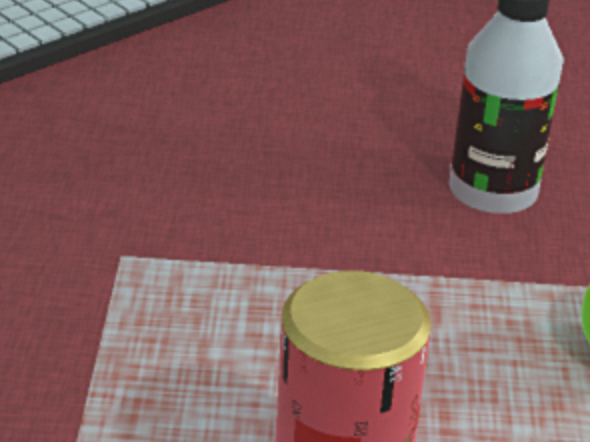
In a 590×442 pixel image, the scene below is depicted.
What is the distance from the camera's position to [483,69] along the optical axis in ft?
2.737

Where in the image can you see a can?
[349, 407]

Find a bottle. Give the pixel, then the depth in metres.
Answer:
[507,103], 0.837 metres

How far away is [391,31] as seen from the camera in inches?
42.24

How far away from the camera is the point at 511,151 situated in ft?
2.811

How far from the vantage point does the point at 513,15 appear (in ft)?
2.692

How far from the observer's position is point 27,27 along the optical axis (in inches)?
39.93

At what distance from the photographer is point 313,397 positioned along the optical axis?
600 mm

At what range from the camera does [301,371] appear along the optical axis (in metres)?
0.597

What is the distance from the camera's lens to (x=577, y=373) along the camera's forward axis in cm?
76.3
